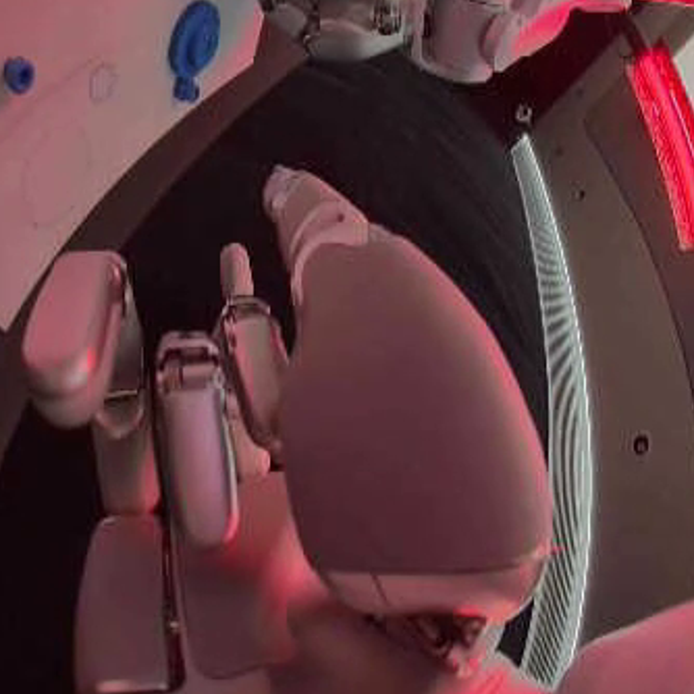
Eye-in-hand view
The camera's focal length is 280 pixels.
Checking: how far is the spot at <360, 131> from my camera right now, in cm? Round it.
106cm
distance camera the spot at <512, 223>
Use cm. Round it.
164cm
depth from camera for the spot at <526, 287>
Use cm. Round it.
148cm
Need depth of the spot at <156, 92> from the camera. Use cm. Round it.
17cm
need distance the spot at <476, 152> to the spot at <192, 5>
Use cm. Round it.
206cm
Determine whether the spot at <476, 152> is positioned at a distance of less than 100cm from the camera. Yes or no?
no
